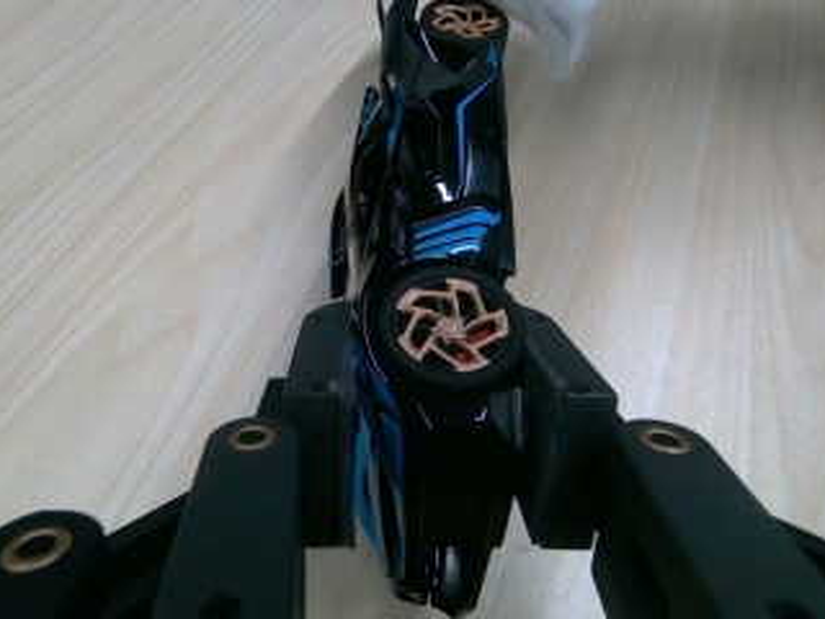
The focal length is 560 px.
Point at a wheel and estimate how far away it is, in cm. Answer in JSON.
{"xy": [447, 315], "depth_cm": 8.0}
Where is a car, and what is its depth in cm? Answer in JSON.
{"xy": [421, 238], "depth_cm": 8.7}
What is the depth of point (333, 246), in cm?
16.1
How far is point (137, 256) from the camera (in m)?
0.179
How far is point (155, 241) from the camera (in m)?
0.183
